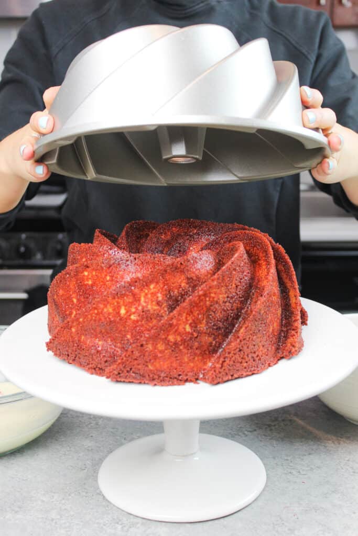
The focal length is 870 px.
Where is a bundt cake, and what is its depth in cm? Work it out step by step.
Position in the image: (175, 303)
Edges: (49, 308), (297, 299)
Span in pixels = √((297 − 49)² + (308 − 299)²) = 248 px
Real span ≈ 22.1 cm
Depth = focal length × real span / span in pixels = 870 × 22.1 / 248 = 77.5 cm
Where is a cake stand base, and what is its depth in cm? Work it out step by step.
Position in the image: (182, 476)
Edges: (98, 476), (266, 476)
Span in pixels = 266 − 98 = 168 px
Real span ≈ 15.8 cm
Depth = focal length × real span / span in pixels = 870 × 15.8 / 168 = 81.8 cm
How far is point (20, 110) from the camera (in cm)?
109.4
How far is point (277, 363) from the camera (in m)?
0.77
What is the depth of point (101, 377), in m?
0.74
